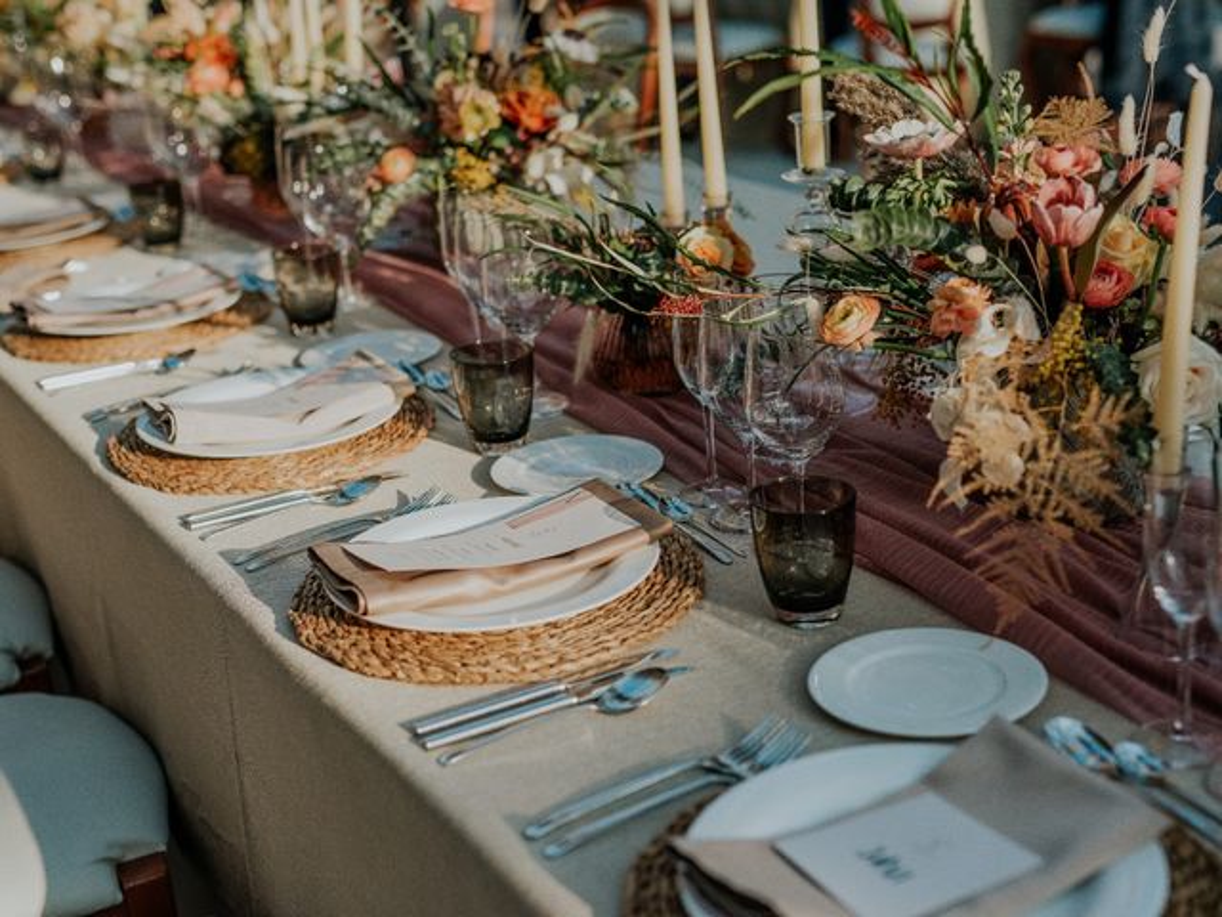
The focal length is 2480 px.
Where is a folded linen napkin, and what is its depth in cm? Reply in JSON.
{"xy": [485, 554], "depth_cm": 217.1}
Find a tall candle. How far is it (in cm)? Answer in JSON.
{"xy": [1184, 279], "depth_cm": 196.9}
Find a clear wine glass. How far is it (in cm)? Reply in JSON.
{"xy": [1179, 602], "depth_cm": 187.5}
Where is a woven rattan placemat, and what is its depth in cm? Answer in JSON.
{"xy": [506, 646], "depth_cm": 207.0}
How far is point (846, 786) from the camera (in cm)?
182.4
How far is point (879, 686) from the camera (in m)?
1.99
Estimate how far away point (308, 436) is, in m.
2.57
